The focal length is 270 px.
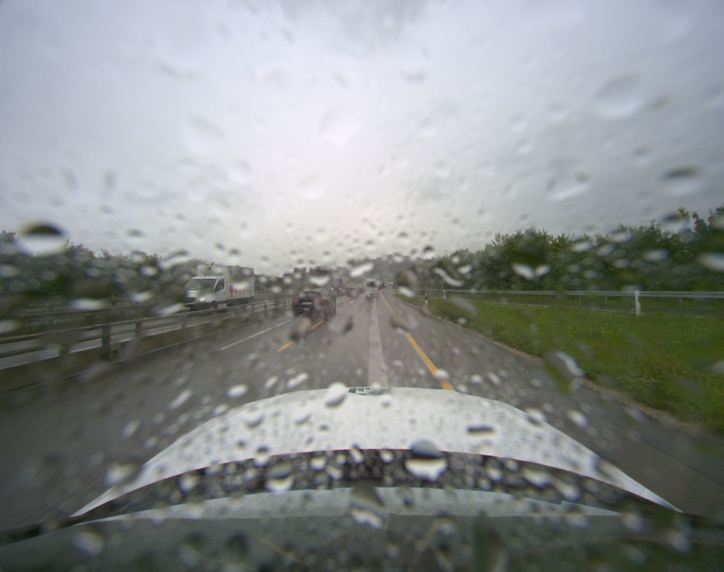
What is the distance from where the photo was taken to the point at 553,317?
11252 mm

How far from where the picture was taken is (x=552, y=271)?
89.9 ft

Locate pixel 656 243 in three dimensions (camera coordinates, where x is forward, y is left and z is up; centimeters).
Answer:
(1937, -2070, 289)

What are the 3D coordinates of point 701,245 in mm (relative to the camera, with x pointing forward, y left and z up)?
(16988, -20949, 2433)

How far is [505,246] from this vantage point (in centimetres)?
3664

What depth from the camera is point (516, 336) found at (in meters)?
7.03

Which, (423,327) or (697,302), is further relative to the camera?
(697,302)

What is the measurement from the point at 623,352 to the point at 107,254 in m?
56.4

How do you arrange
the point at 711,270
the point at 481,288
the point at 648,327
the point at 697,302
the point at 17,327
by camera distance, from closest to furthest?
the point at 648,327
the point at 17,327
the point at 697,302
the point at 711,270
the point at 481,288

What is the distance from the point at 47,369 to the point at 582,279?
31744mm

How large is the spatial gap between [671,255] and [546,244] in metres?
10.7

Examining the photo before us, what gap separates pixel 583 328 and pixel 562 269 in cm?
2162

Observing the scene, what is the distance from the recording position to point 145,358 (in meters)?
6.44

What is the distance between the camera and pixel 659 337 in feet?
23.2

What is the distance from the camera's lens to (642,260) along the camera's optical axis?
19812 mm

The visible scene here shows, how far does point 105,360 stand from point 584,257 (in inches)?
1252

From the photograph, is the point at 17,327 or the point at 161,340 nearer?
the point at 161,340

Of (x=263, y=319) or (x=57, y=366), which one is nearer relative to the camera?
(x=57, y=366)

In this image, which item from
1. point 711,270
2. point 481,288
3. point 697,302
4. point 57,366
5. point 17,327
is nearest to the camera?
point 57,366

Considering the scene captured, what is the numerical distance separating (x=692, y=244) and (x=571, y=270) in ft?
28.1

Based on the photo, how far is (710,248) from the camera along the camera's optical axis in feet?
54.8

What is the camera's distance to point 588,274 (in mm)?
23605

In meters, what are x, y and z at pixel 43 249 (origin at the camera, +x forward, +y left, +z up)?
(32.92, 39.26, 4.15)
